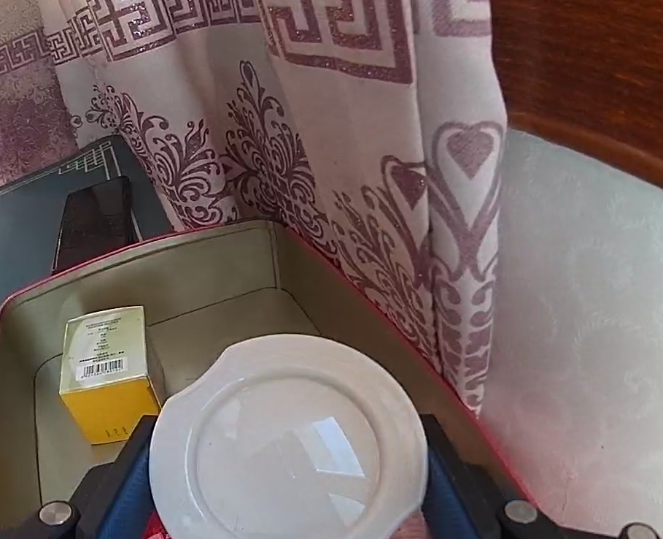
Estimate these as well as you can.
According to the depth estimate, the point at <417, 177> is 4.4 inches from the camera.
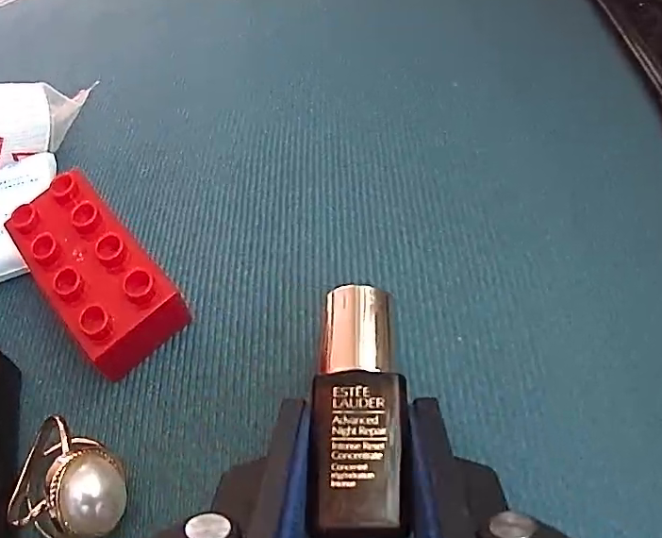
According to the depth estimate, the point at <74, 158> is 9.2 inches from the camera.
